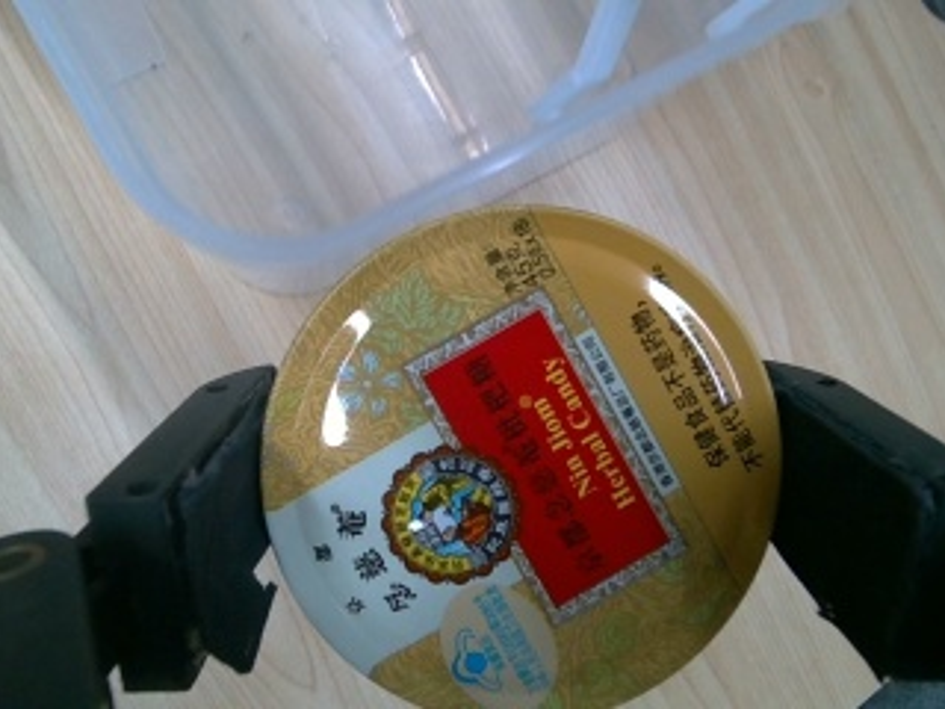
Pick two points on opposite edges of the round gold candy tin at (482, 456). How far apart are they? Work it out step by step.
Actual size ≈ 6.6 cm
Endpoints: (264, 456), (778, 456)
Size in pixels = 778 - 264 = 514 px
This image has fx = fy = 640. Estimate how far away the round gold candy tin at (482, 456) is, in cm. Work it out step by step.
Depth = focal length · actual size / size in pixels = 640 · 6.6 / 514 = 8.2 cm
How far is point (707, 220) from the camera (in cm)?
26.2
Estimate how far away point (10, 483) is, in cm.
20.3
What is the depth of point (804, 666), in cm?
26.7
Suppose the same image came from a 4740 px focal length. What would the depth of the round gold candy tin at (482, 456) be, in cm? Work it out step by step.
Depth = focal length · actual size / size in pixels = 4740 · 6.6 / 514 = 60.9 cm
